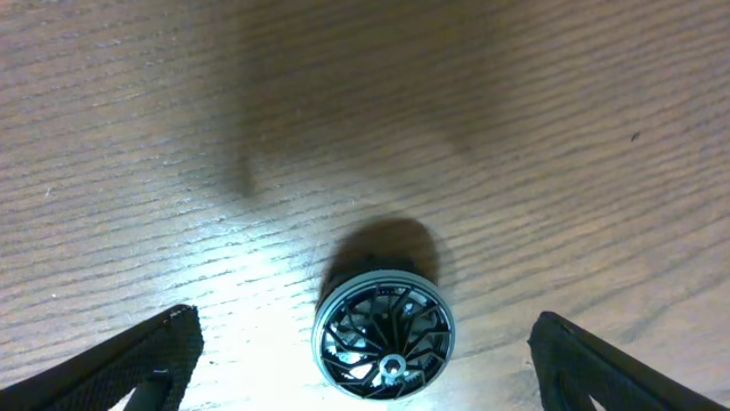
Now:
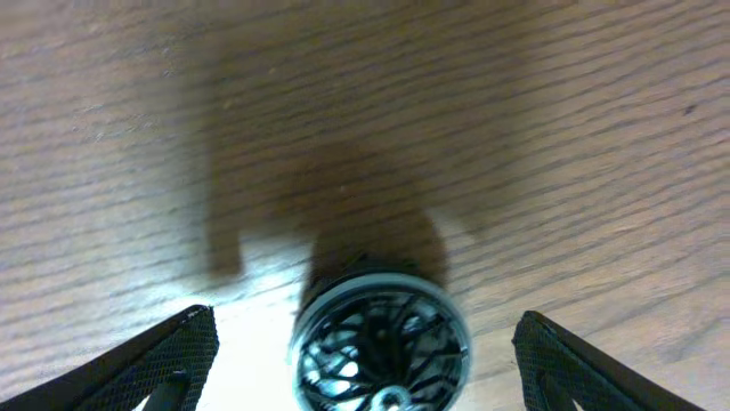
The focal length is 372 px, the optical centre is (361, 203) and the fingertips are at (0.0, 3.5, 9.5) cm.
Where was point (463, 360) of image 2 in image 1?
[450, 337]
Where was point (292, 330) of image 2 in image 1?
[314, 315]
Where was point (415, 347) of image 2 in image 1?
[411, 326]
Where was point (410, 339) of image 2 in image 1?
[407, 320]
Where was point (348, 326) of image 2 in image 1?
[360, 310]
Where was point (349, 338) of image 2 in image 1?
[361, 319]
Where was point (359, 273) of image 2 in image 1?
[368, 270]
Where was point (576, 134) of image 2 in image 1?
[542, 157]
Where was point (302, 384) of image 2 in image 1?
[323, 355]
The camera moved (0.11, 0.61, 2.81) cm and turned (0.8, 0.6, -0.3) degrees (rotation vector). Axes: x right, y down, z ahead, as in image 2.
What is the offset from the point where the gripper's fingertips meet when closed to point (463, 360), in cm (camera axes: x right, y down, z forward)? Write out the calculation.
In image 1: (450, 337)
Lens distortion: small
Corrected for the turn = (450, 337) rotated by (-0.8, -0.6, 0.3) degrees = (446, 343)
Parallax in x = 446 - 463 = -17 px
Pixels from centre = 446 - 361 = 85 px
Depth = (focal length * move right - pixels from centre * move ahead) / parallax = (372 * 0.11 - 85 * 2.81) / (-17) = (40.92 - 238.85) / (-17) = -197.93 / (-17) = 11.6 cm
Right of the camera = (x - centre x) * depth / focal length = (463 - 361) * 11.6 / 372 = 3.2 cm
Down from the camera = (y - centre y) * depth / focal length = (360 - 203) * 11.6 / 372 = 4.9 cm
Offset = (right, down, depth) - fingertips = (3.2, 4.9, 11.6) - (0.0, 3.5, 9.5) = (3.2, 1.4, 2.1) cm
Between the fingers? no
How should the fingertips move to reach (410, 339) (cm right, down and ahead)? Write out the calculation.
In image 1: (407, 320)
Lens distortion: small, but there's too little parallax to triangulate reliably
Estimated depth: about 10.3 cm
Right of the camera = (x - centre x) * depth / focal length = (410 - 361) * 10.3 / 372 = 1.4 cm
Down from the camera = (y - centre y) * depth / focal length = (339 - 203) * 10.3 / 372 = 3.8 cm
Offset = (right, down, depth) - fingertips = (1.4, 3.8, 10.3) - (0.0, 3.5, 9.5) = (1.4, 0.3, 0.8) cm
Between the fingers? maybe
